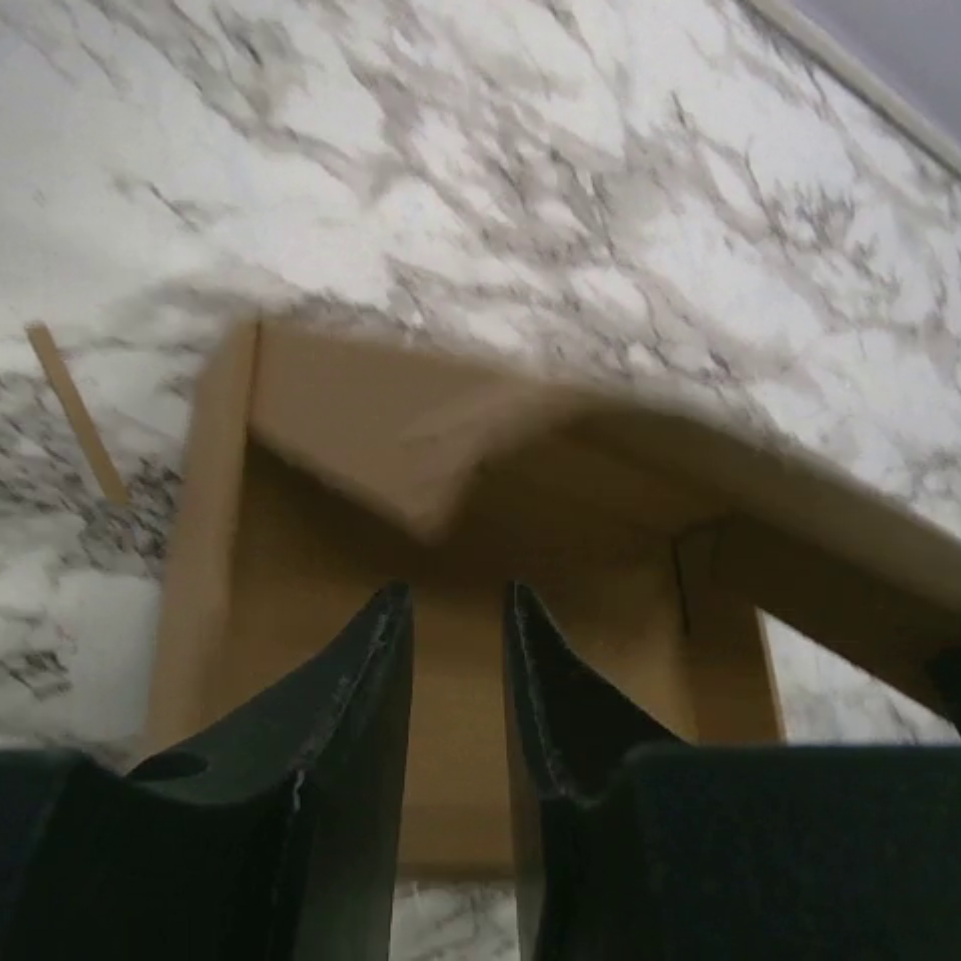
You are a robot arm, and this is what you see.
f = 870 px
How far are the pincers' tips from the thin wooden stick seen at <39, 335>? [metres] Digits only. 0.140
